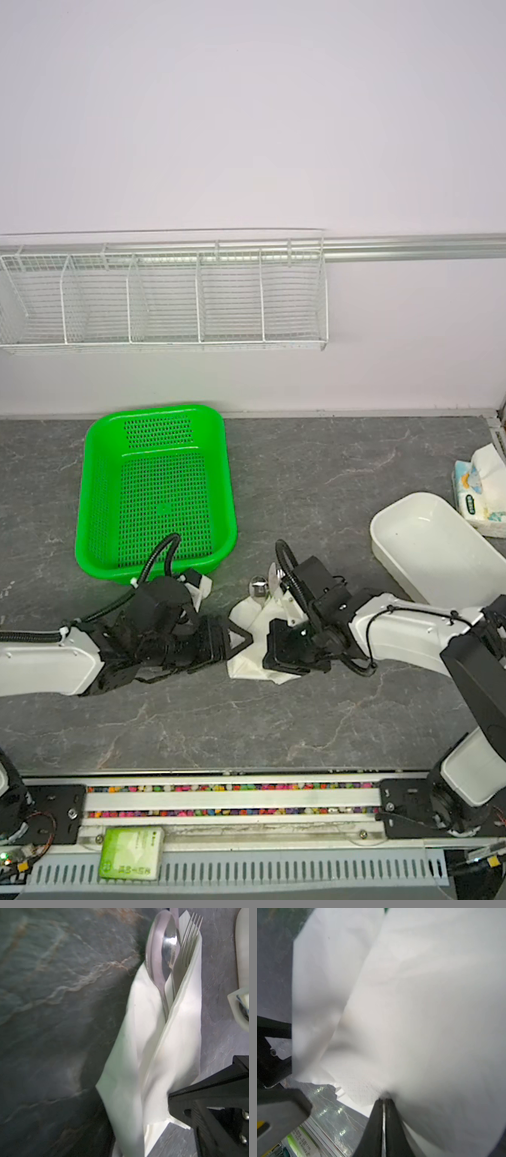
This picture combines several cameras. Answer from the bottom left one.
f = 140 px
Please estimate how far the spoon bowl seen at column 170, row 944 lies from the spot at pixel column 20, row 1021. 10.4 cm
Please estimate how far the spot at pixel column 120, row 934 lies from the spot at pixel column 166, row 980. 4.8 cm
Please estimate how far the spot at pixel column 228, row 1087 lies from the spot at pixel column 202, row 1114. 5.4 cm
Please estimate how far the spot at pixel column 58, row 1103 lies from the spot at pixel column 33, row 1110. 1.0 cm
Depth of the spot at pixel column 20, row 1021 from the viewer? 7.0 cm
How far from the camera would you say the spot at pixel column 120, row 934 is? 9.2 cm
